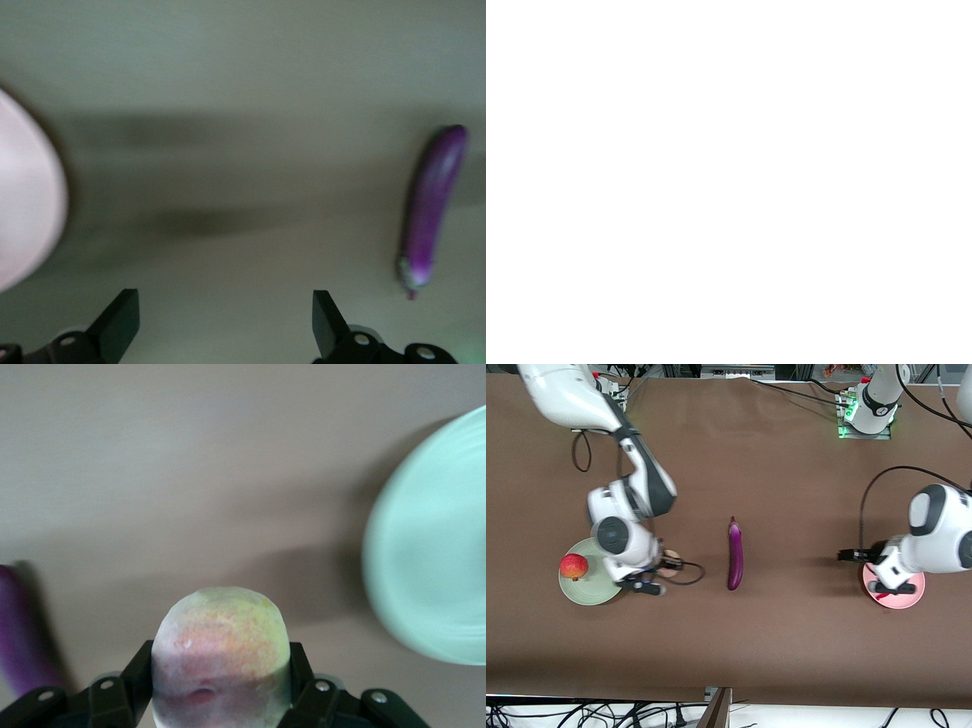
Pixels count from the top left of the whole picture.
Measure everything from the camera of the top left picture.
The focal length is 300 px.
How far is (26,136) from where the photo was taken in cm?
22.4

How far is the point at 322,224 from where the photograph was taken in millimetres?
352

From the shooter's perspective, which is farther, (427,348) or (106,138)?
(106,138)

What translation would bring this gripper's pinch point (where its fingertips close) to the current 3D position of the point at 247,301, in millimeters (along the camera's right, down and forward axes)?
(13, 79, 192)

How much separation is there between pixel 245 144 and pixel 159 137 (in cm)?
8.2

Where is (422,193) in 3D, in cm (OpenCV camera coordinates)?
(21.6, 1.0, 35.6)

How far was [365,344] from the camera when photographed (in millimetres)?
100

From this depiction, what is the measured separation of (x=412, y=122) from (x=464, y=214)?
0.191 m

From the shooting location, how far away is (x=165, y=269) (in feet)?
1.016

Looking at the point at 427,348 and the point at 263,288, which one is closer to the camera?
the point at 427,348

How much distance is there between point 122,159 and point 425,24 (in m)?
0.335

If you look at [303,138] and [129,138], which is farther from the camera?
[303,138]

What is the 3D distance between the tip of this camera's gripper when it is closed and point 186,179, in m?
0.146

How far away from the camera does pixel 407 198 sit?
37.9cm

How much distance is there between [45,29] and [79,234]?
0.558 ft

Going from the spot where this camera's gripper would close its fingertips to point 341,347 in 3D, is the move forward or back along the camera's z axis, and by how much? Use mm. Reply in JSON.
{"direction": "back", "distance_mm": 63}

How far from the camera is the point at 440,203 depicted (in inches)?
14.07

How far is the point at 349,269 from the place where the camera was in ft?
1.279

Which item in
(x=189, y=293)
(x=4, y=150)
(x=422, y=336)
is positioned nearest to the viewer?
(x=4, y=150)

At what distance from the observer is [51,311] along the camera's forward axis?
28.7 cm

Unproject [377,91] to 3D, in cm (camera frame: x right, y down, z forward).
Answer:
(14.3, -10.1, 31.5)

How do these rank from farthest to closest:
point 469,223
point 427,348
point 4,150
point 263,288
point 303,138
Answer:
point 469,223 > point 263,288 > point 303,138 > point 4,150 > point 427,348

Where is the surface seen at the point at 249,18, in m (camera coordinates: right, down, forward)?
(0.004, -0.146, 0.254)

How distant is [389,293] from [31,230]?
1.476 ft

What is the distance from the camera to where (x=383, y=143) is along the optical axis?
0.339 metres

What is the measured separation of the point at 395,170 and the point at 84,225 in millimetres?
347

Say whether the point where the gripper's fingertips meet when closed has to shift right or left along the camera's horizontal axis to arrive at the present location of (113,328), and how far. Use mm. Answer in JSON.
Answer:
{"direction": "left", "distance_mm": 44}
